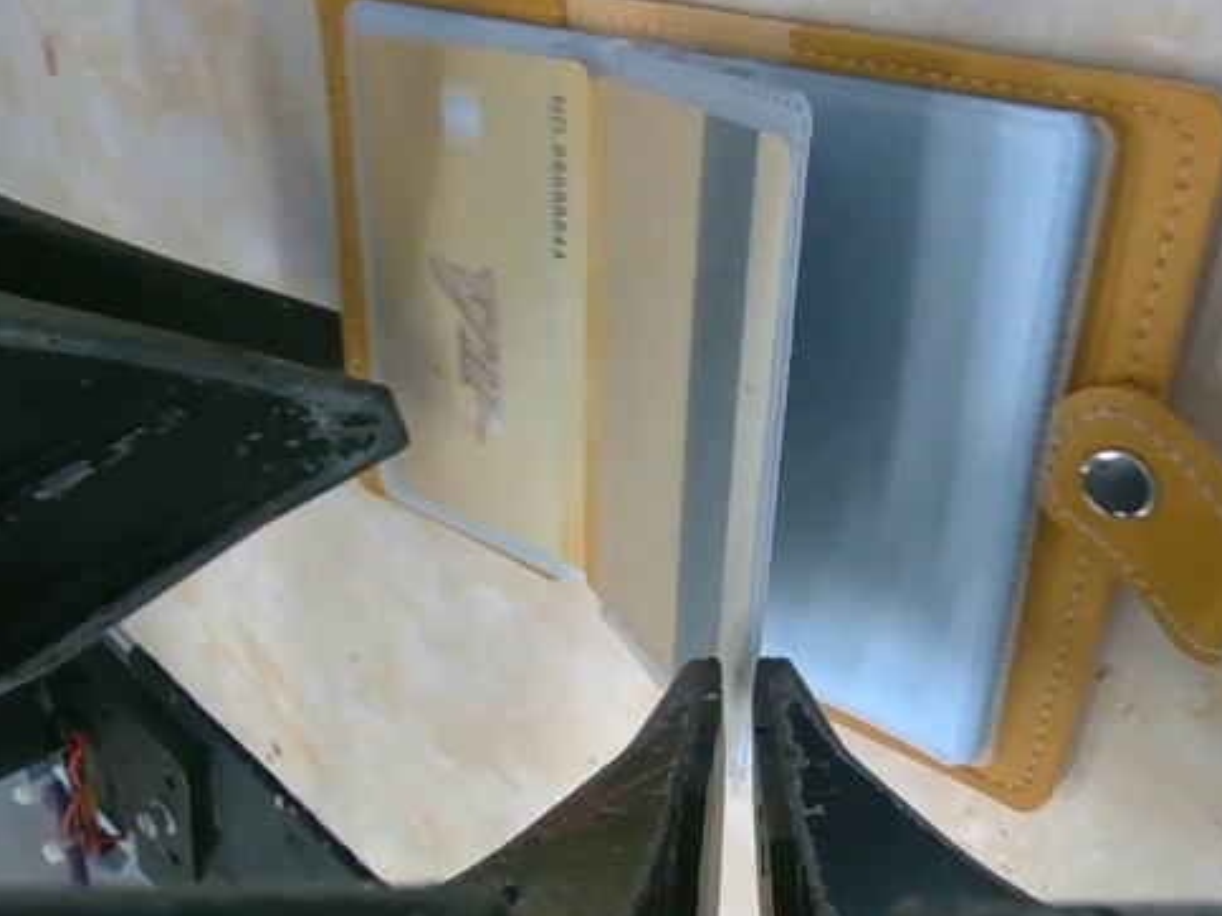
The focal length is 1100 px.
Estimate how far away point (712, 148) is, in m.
0.133
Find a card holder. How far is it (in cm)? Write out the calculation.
Position in the image: (907, 519)
Opposite edges: (736, 695), (836, 32)
Size in the image = sqrt((836 - 736)^2 + (695 - 32)^2) = 670 px
True size ≈ 9.0 cm
Depth = focal length * true size / size in the image = 1100 * 9.0 / 670 = 14.8 cm
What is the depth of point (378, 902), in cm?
3.4
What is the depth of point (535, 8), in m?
0.170
